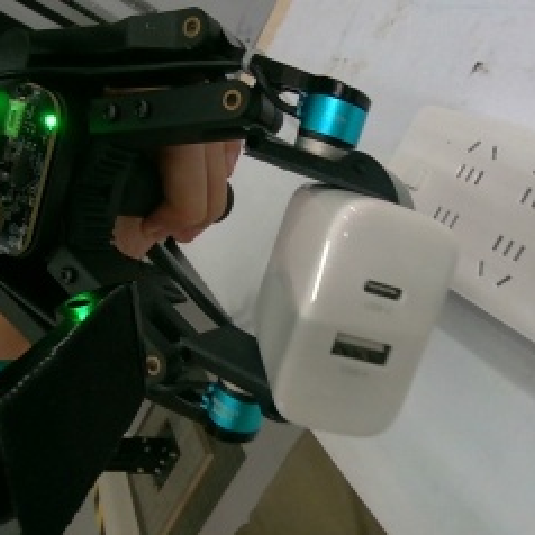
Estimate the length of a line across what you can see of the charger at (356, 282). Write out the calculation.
Real span: about 3.7 cm
Endpoints: (309, 425), (383, 204)
Apparent span = sqrt((383 - 309)^2 + (425 - 204)^2) = 233 px
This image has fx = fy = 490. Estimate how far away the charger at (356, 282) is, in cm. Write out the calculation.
Depth = focal length * real span / apparent span = 490 * 3.7 / 233 = 7.8 cm
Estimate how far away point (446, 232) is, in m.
0.076
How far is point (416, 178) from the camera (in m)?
0.280
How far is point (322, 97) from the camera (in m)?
0.092
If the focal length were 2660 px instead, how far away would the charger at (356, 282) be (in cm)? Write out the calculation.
Depth = focal length * real span / apparent span = 2660 * 3.7 / 233 = 42.2 cm
